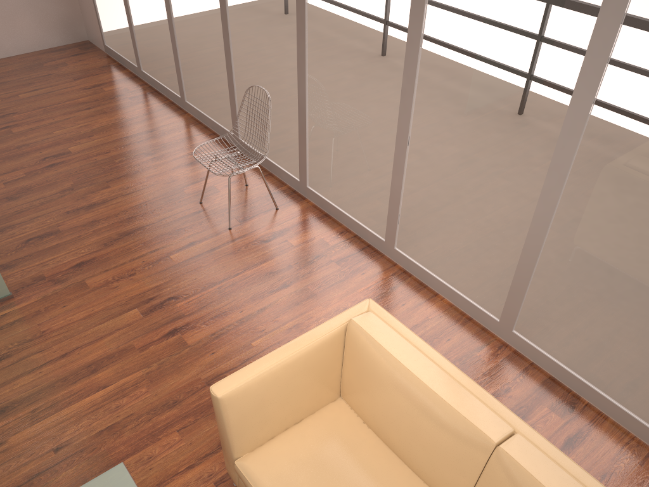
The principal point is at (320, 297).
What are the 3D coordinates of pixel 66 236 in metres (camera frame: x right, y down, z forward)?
(-1.92, -0.46, 4.22)

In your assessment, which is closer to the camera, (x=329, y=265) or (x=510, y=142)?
(x=510, y=142)

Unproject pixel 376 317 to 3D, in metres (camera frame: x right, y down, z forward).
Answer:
(0.25, 0.09, 2.46)

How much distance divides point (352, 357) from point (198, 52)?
12.4 feet

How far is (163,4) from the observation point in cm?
519

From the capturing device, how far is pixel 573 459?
9.44 ft

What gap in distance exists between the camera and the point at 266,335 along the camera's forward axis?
349cm

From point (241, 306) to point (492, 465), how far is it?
2093 millimetres

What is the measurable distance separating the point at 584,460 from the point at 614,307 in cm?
80

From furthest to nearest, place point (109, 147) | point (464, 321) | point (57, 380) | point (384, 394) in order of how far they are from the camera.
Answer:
point (109, 147)
point (464, 321)
point (57, 380)
point (384, 394)

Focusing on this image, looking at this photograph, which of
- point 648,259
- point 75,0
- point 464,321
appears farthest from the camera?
point 75,0

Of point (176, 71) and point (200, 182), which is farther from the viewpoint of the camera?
point (176, 71)

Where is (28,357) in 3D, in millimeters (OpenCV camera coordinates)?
(-1741, 359, 3339)

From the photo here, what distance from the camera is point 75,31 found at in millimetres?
7162

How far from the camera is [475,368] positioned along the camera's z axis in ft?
10.9

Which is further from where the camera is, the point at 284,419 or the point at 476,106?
the point at 476,106

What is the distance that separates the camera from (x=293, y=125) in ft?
14.2

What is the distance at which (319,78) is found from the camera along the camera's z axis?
383 cm

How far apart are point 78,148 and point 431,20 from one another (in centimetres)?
365

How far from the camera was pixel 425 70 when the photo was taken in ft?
10.0

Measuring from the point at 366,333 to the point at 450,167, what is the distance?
1.35 meters

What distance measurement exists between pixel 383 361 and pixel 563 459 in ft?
2.46

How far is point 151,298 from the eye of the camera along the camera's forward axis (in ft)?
12.2
